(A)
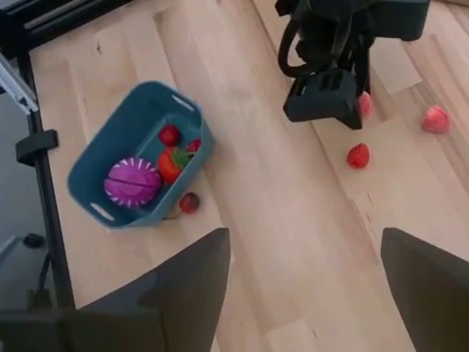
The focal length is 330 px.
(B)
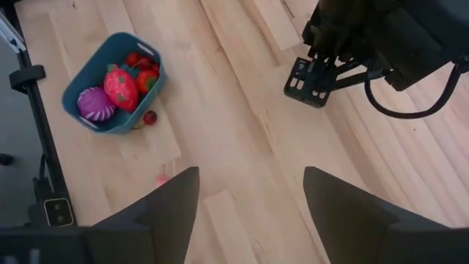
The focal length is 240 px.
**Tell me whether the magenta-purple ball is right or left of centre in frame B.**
left

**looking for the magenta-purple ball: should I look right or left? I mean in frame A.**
left

